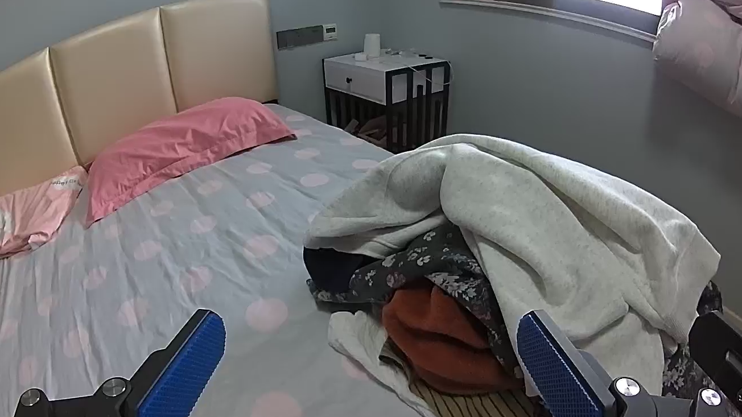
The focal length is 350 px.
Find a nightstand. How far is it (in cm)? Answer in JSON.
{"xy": [403, 90], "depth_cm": 142.4}
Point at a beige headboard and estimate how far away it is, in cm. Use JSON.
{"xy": [119, 66], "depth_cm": 95.8}
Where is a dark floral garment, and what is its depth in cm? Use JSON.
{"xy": [438, 256], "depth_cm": 36.7}
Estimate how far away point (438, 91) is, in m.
1.557
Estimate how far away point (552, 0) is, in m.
1.077
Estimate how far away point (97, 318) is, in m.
0.487
